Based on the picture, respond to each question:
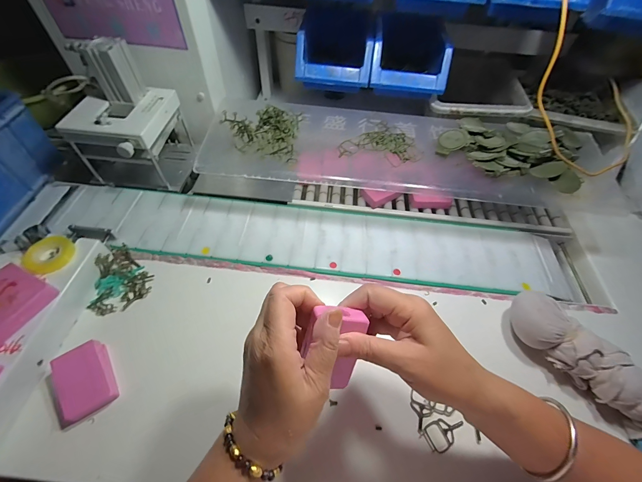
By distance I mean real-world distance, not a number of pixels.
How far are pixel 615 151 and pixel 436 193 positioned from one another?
378 mm

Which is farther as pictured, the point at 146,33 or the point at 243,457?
the point at 146,33

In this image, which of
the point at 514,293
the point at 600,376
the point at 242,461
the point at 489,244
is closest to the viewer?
the point at 242,461

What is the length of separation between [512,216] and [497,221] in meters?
0.04

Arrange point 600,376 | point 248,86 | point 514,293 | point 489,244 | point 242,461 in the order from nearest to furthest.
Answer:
point 242,461 < point 600,376 < point 514,293 < point 489,244 < point 248,86

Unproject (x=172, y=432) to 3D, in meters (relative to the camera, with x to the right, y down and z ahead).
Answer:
(-0.162, 0.209, 0.314)

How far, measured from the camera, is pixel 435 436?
318 millimetres

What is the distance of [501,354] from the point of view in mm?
384

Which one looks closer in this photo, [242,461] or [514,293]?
[242,461]

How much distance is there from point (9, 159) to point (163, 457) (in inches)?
19.75

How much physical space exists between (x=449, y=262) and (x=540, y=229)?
0.21 m

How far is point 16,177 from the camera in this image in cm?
46.5

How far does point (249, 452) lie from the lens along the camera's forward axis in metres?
0.20

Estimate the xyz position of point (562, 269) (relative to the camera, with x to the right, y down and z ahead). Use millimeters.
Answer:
(395, 46, 472)

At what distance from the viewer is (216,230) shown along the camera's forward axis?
0.45 meters

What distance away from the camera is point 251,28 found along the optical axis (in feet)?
1.92

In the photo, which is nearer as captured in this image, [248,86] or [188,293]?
[188,293]

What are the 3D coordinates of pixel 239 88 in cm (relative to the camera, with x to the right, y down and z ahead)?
(-17.3, -32.3, 61.1)

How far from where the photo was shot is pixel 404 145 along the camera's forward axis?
1.447 ft

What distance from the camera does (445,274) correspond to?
43.2cm

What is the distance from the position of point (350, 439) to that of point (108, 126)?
529 mm

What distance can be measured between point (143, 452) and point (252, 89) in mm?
685

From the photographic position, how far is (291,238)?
453 mm
